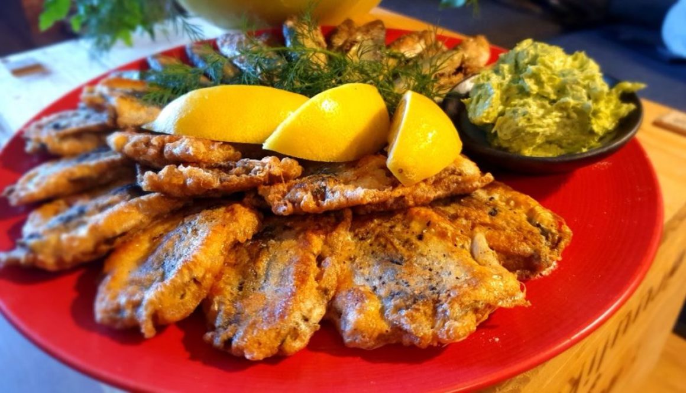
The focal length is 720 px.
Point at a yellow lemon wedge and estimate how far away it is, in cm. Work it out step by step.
Position in the image: (228, 113)
Endpoints: (144, 125), (307, 99)
Apparent size = √((307 - 144)² + (125 - 99)²) = 165 px
Real size ≈ 7.6 cm
Depth = focal length · real size / apparent size = 720 · 7.6 / 165 = 33.2 cm
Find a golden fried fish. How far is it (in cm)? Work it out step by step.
Position in the image: (416, 281)
Endpoints: (339, 282), (517, 281)
Apparent size = √((517 - 339)² + (282 - 281)²) = 178 px
Real size ≈ 7.2 cm
Depth = focal length · real size / apparent size = 720 · 7.2 / 178 = 29.1 cm
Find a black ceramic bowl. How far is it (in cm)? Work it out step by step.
Position in the image: (528, 162)
Endpoints: (460, 136), (626, 142)
Apparent size = √((626 - 460)² + (142 - 136)²) = 166 px
Real size ≈ 8.2 cm
Depth = focal length · real size / apparent size = 720 · 8.2 / 166 = 35.6 cm
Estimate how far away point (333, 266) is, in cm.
29.7
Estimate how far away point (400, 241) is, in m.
0.307
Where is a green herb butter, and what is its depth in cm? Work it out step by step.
Position in the image: (547, 102)
Endpoints: (466, 99), (633, 106)
Apparent size = √((633 - 466)² + (106 - 99)²) = 167 px
Real size ≈ 8.1 cm
Depth = focal length · real size / apparent size = 720 · 8.1 / 167 = 34.9 cm
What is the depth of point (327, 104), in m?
0.319
